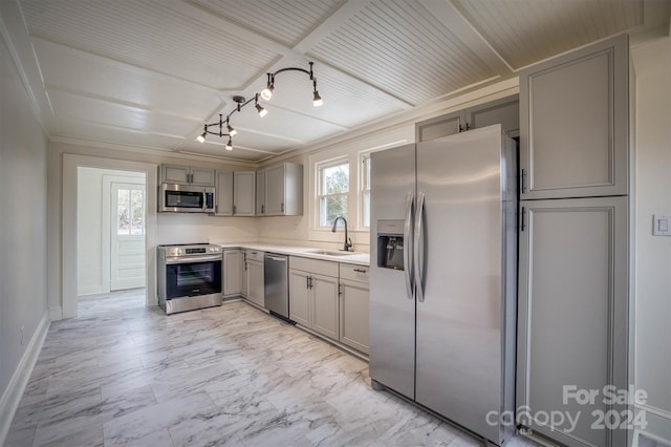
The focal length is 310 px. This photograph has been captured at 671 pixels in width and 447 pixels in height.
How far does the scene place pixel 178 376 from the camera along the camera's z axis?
2574mm

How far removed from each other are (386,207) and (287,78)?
1.33 m

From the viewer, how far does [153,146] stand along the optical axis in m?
4.66

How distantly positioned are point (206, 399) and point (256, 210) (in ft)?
11.7

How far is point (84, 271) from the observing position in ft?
17.9

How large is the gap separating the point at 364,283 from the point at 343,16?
2049mm

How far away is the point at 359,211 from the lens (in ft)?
12.6

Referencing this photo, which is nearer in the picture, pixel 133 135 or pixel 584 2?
pixel 584 2

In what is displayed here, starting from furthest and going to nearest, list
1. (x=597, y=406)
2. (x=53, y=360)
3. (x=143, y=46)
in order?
1. (x=53, y=360)
2. (x=143, y=46)
3. (x=597, y=406)

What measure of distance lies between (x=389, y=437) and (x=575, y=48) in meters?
2.79

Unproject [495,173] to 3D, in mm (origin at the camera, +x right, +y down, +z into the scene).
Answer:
(897, -280, 1723)

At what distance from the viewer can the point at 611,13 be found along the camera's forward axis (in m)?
1.72

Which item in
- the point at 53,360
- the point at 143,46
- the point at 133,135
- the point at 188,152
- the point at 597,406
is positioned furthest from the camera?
the point at 188,152

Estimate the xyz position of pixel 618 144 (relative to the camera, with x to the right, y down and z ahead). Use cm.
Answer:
(142, -40, 155)

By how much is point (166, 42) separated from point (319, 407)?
2.65 m

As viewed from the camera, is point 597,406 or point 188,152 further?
point 188,152

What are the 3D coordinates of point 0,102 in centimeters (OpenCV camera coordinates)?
(-204, -74, 187)

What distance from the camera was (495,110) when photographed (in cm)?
223

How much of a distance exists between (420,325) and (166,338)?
286 centimetres

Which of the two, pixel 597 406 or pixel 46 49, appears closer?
pixel 597 406

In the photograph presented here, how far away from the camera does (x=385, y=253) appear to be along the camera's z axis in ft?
7.80

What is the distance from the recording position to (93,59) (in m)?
2.19

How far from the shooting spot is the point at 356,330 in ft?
9.50
